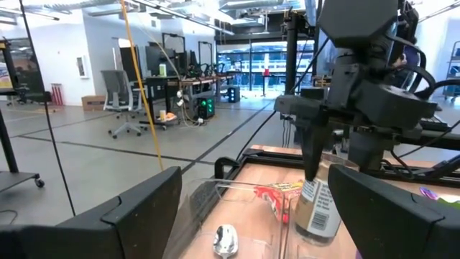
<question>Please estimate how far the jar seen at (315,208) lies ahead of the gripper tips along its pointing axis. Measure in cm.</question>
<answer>14.2 centimeters.</answer>
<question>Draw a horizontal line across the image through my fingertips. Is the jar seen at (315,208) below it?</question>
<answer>Yes.</answer>
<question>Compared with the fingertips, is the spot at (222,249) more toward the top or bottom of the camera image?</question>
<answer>Bottom.</answer>
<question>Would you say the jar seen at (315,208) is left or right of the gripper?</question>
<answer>Right.</answer>
